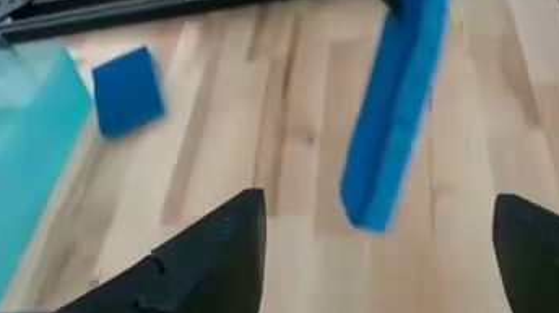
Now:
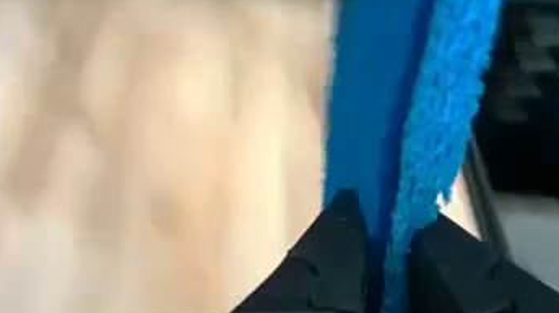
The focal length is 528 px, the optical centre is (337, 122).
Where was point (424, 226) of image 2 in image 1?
on the gripper
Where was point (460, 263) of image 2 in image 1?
on the gripper
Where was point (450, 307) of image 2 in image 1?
on the gripper
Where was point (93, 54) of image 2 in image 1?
[313, 59]
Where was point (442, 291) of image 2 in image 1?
on the gripper
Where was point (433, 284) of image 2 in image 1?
on the gripper
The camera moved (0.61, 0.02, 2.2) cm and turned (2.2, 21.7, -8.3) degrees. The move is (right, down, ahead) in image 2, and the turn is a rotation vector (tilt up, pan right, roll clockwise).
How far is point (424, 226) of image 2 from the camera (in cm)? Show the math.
In image 1: it moves with the camera, so can't triangulate
Depth by eye ≈ 8.6 cm
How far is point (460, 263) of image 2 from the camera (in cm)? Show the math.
In image 1: it moves with the camera, so can't triangulate
Depth by eye ≈ 7.4 cm
